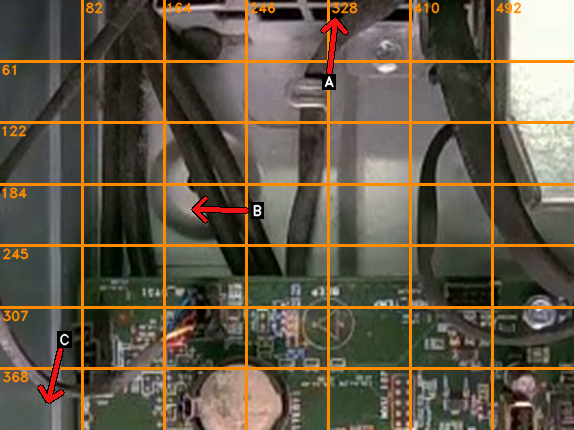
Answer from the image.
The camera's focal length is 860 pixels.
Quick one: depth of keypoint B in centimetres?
Roughly 22.9 cm.
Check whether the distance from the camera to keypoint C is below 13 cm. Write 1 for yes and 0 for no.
0
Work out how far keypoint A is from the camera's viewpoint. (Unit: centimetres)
Roughly 21.7 cm.
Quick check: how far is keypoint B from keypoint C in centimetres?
Roughly 5.9 cm.
